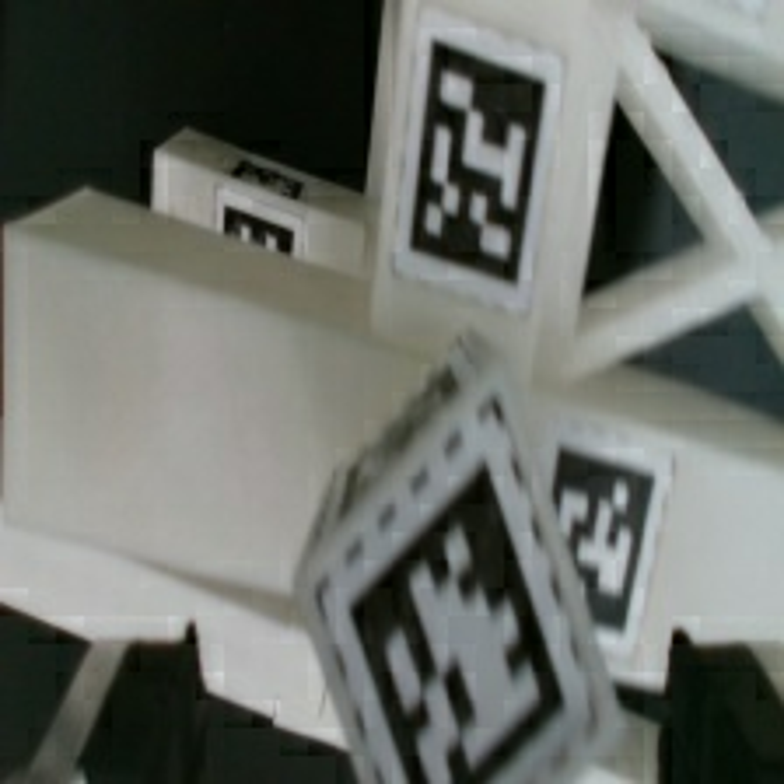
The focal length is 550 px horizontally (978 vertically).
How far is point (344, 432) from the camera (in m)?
0.098
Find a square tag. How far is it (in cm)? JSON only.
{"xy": [484, 103], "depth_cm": 9.2}
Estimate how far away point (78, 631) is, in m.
0.179
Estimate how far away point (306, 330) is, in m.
0.095
